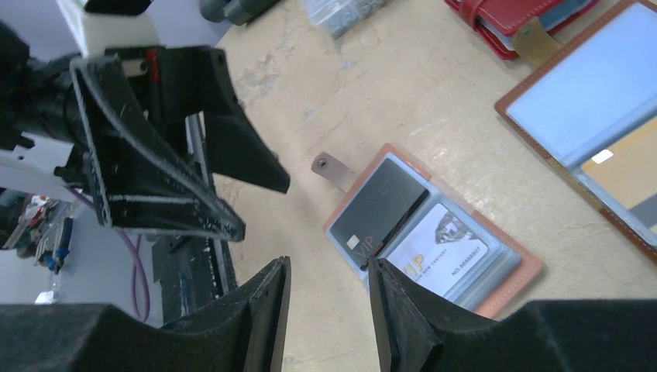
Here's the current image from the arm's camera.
In the wrist camera image, which vertical direction is the black credit card from the red wallet? Pick down or up.
(1) down (2) up
(1)
To get to the black credit card, must the red wallet move right or left in the picture?
(1) left (2) right
(1)
